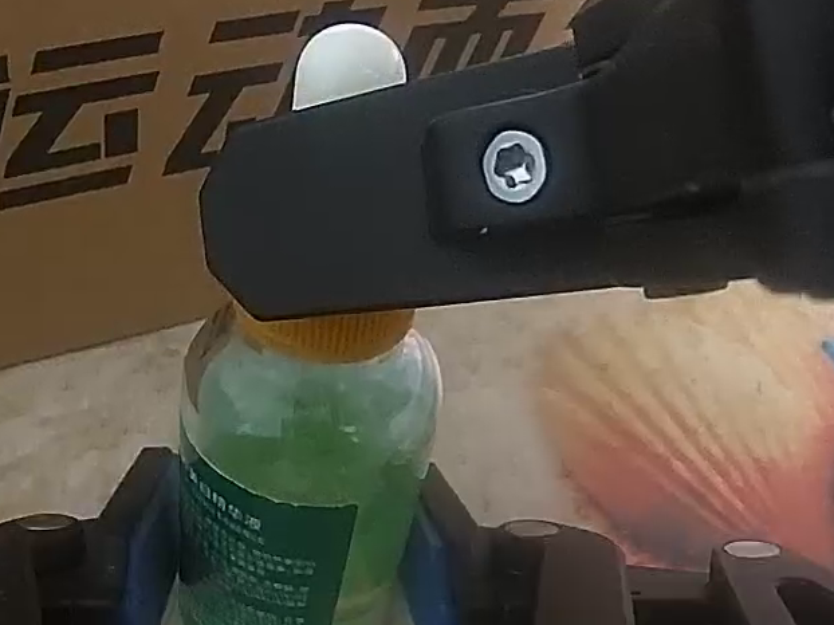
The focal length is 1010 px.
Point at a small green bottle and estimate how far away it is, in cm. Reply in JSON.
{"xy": [303, 419], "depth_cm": 10.5}
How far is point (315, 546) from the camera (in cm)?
11.2
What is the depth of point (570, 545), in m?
0.100
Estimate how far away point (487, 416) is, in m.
0.188
